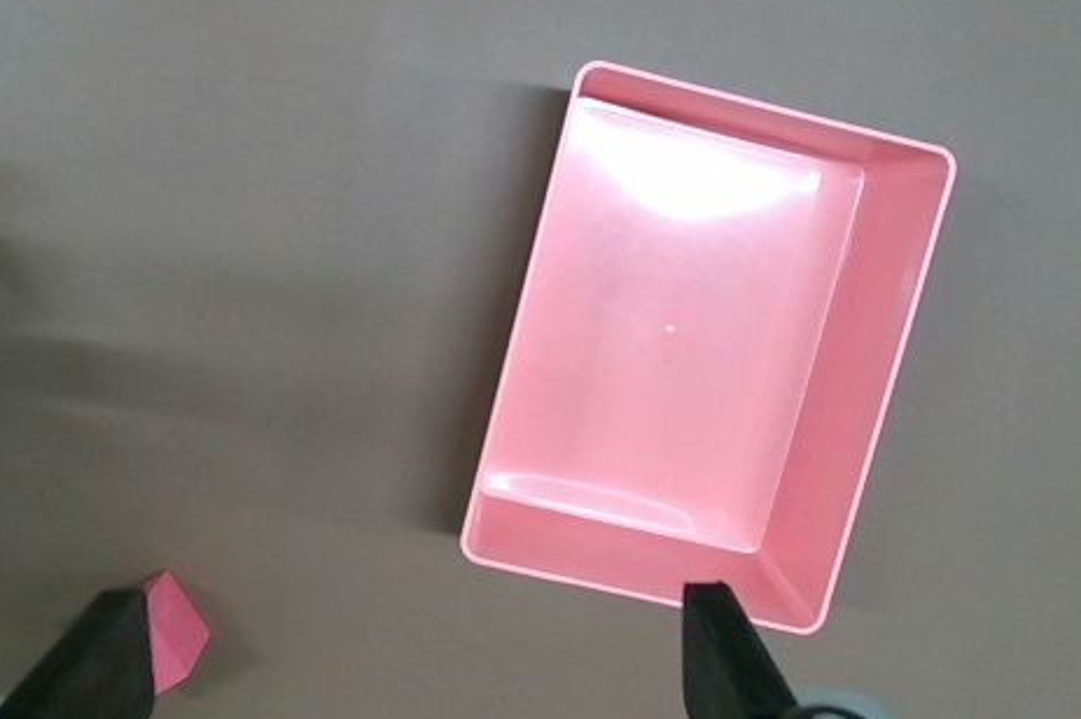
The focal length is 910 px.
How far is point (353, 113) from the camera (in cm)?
63.8
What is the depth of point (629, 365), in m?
0.66
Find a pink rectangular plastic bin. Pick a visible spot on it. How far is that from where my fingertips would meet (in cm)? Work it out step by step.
Where the fingertips would meet: pixel (417, 598), depth ~ 16.4 cm
Pink rectangular plastic bin: pixel (734, 248), depth ~ 65.1 cm
Forward = object depth - fingertip depth = 65.1 - 16.4 = 48.7 cm
Right of the fingertips ~ 19.6 cm
Down from the fingertips ~ -7.5 cm
Distance = sqrt(forward**2 + right**2 + down**2) = sqrt(48.7**2 + 19.6**2 + (-7.5)**2) = 53.0 cm
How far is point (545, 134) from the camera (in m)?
0.64
